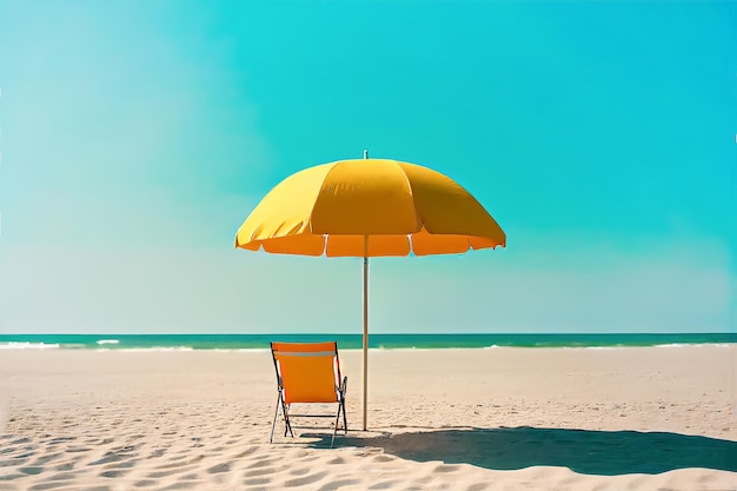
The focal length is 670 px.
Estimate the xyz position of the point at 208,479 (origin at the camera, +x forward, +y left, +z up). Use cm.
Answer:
(396, 94, -138)

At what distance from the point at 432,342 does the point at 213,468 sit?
36.4 m

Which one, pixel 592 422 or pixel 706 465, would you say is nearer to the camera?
pixel 706 465

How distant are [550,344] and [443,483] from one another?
29.7 metres

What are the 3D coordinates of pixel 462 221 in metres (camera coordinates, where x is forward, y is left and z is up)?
(4.66, -0.65, 0.16)

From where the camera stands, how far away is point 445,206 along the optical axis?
185 inches

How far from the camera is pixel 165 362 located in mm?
17391

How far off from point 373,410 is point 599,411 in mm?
2430

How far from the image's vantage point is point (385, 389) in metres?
9.84

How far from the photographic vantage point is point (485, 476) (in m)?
3.98

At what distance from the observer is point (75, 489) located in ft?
12.2

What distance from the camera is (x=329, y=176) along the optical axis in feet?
15.5

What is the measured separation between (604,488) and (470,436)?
1.80 m

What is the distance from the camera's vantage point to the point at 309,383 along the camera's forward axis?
5055mm

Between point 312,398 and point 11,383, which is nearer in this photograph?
point 312,398

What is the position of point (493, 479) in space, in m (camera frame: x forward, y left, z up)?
(3.90, -0.73, -1.36)

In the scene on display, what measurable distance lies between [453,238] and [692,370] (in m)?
9.62

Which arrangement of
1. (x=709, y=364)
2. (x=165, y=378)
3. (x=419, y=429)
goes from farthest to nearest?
1. (x=709, y=364)
2. (x=165, y=378)
3. (x=419, y=429)

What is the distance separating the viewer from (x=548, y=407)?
296 inches

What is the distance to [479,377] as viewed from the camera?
39.2 feet

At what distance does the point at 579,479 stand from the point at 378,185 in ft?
7.37

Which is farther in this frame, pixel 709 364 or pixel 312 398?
pixel 709 364

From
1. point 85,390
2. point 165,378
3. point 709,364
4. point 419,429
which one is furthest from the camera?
point 709,364
